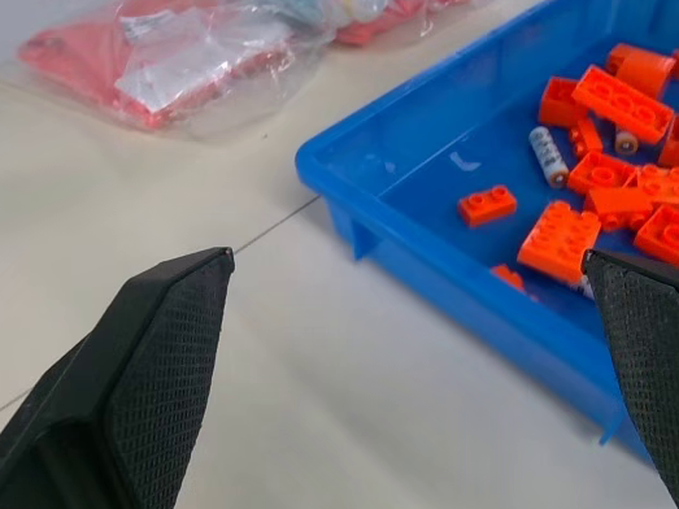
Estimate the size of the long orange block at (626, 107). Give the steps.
Real size ≈ 5.9 cm
Edges: (579, 81), (665, 129)
Size in the image = √((665 - 579)² + (129 - 81)²) = 98 px
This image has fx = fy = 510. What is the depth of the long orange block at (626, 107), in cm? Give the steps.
Distance = focal length · real size / size in the image = 510 · 5.9 / 98 = 30.7 cm
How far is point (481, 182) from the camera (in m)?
0.307
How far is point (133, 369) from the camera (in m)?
0.062
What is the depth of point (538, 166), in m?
0.314
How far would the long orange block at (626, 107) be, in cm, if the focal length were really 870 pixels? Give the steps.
Distance = focal length · real size / size in the image = 870 · 5.9 / 98 = 52.4 cm
